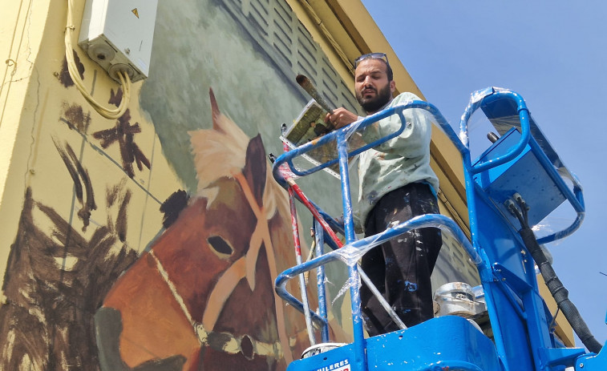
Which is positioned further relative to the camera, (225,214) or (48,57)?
(225,214)

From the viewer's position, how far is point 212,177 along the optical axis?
468cm

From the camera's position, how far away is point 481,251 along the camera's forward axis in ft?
10.6

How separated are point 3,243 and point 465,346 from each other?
1920mm

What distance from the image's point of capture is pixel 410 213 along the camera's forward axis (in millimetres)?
3432

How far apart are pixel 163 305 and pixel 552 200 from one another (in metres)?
2.16

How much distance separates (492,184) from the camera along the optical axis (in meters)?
3.52

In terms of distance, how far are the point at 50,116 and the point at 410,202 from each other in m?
1.79

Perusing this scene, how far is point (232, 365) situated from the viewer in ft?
13.8

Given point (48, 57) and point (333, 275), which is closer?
point (48, 57)

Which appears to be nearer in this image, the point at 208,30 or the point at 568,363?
the point at 568,363

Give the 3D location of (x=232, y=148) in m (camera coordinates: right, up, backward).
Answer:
(-0.50, 0.26, -5.04)

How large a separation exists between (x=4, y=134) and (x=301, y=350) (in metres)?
2.69

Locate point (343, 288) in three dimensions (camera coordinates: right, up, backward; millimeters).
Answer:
(176, -455, -3135)

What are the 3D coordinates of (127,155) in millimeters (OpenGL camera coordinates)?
(-959, 166, -3877)

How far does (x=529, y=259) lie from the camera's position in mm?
3586

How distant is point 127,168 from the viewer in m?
3.85

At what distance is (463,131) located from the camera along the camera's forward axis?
143 inches

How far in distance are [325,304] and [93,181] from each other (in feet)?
4.28

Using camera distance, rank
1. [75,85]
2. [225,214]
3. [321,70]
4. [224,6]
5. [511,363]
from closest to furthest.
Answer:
[511,363] → [75,85] → [225,214] → [224,6] → [321,70]

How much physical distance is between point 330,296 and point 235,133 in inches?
65.8

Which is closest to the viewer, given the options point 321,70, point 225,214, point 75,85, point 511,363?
point 511,363

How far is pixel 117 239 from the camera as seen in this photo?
363 cm
